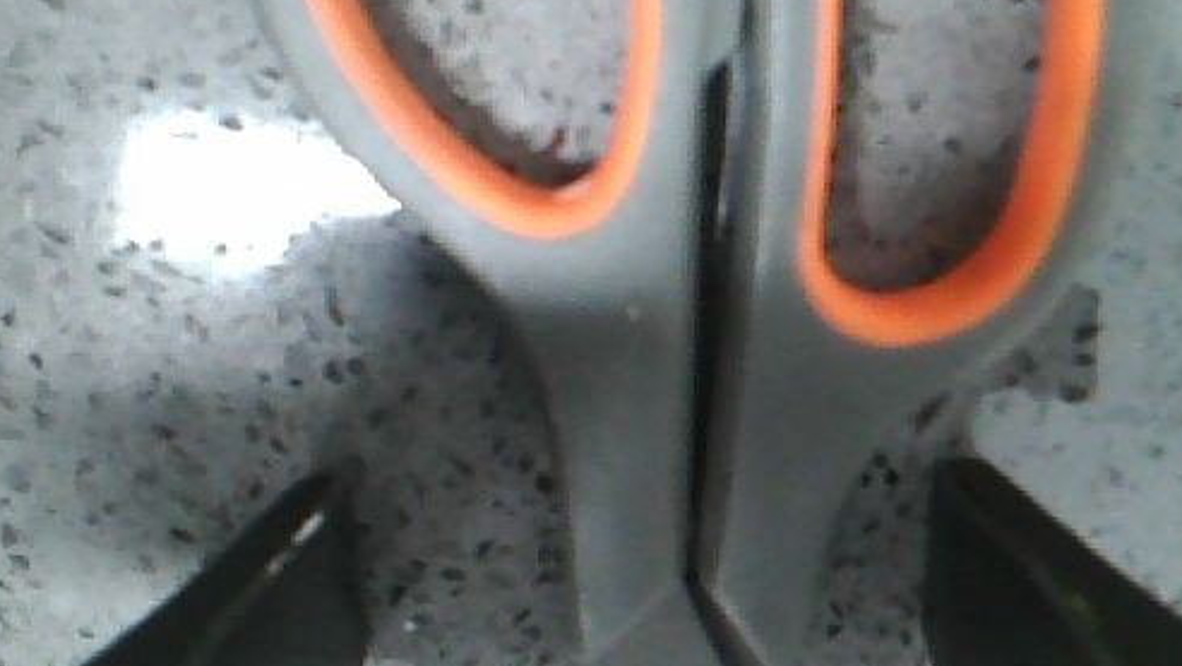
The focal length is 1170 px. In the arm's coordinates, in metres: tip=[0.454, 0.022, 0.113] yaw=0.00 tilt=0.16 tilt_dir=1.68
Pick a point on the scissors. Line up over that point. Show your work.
Scissors: at (693, 378)
Where the gripper would land: (645, 551)
Gap right in the image: about 0.005 m
Gap up in the image: about 0.018 m
Image right, in the arm's axes = (cos(yaw), sin(yaw)) = (cos(0.00), sin(0.00)) = (1.000, 0.000)
Image up, in the arm's axes = (-sin(yaw), cos(yaw)) = (0.000, 1.000)
Move = gap right * image right + gap up * image up = 0.005 * (1.000, 0.000) + 0.018 * (0.000, 1.000) = (0.005, 0.018) m
Target = tip + move = (0.454, 0.022) + (0.005, 0.018) = (0.459, 0.040) m
Distance to move = sqrt(0.005^2 + 0.018^2) = 0.019 m
Lined up before moving (within 0.02 m)? 0.019 < 0.02, so yes
